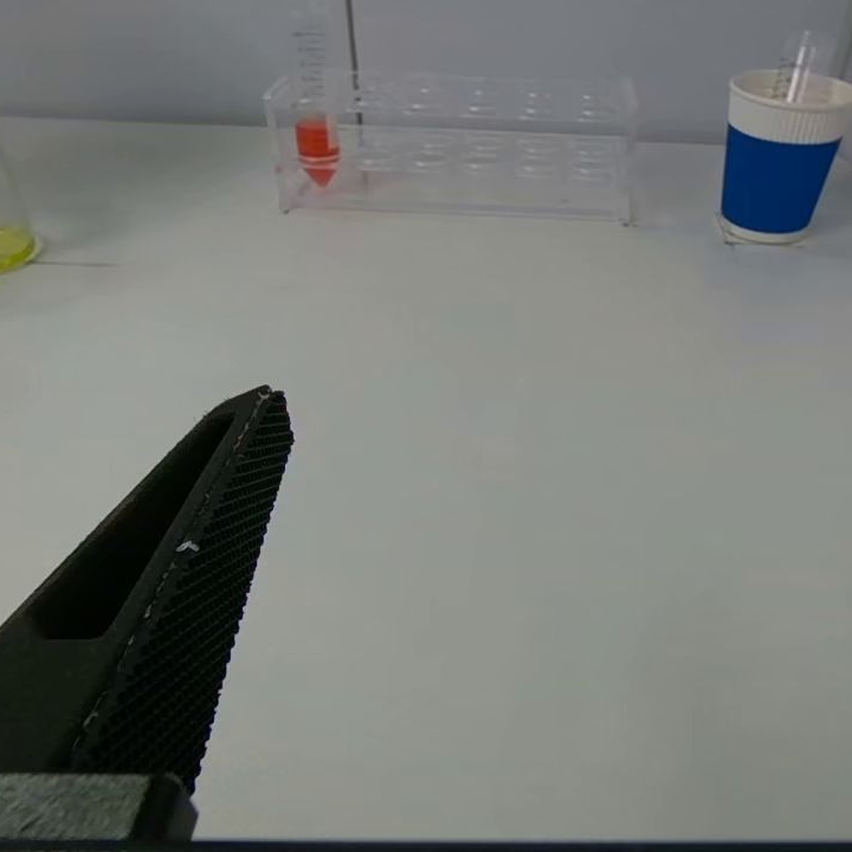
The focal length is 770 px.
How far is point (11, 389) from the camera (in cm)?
35.3
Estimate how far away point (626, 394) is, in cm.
36.7
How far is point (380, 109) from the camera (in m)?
0.657
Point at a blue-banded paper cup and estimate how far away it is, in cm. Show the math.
Pixel: (785, 134)
Opposite edges: (782, 243), (793, 103)
Apparent size = √((793 − 782)² + (243 − 103)²) = 140 px
Actual size ≈ 8.8 cm
Depth = focal length × actual size ÷ apparent size = 770 × 8.8 ÷ 140 = 48.4 cm
